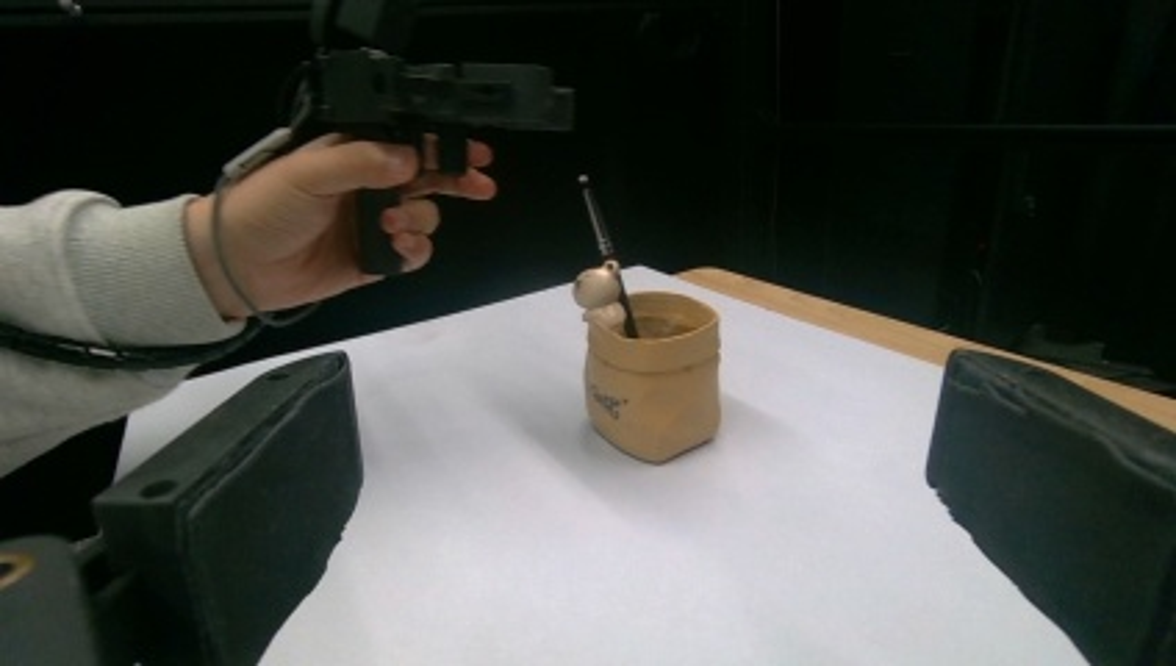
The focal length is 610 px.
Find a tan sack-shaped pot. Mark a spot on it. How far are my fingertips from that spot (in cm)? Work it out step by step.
Where the fingertips would meet: at (634, 367), depth ≈ 11.2 cm
Tan sack-shaped pot: at (650, 373), depth ≈ 31.9 cm
Ahead = object depth - fingertip depth = 31.9 - 11.2 = 20.7 cm
Right of the fingertips ≈ 2.5 cm
Down from the fingertips ≈ 1.5 cm
Distance = sqrt(ahead^2 + right^2 + down^2) = sqrt(20.7^2 + 2.5^2 + 1.5^2) = 20.9 cm
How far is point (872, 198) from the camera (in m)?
1.448
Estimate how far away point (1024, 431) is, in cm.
7.3
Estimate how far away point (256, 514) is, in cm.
6.5
